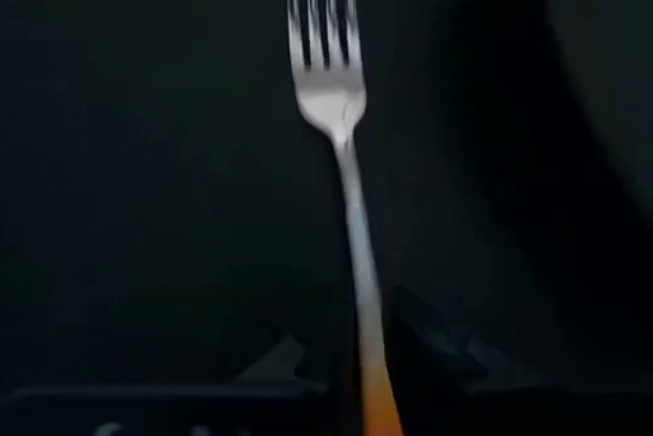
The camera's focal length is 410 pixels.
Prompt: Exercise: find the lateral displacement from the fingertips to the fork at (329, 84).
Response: Left: 0.012 m.

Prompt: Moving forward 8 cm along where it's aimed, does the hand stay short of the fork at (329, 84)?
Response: No.

